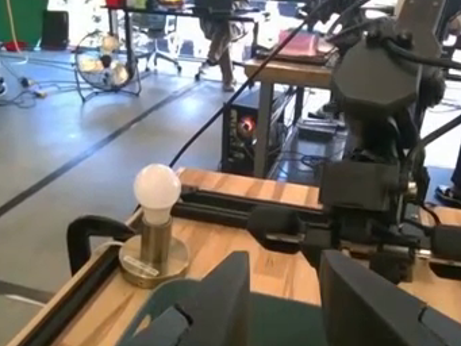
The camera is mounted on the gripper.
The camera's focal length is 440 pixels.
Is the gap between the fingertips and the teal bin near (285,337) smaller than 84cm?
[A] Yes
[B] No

A

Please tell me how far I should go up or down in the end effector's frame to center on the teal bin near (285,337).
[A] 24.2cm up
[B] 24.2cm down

B

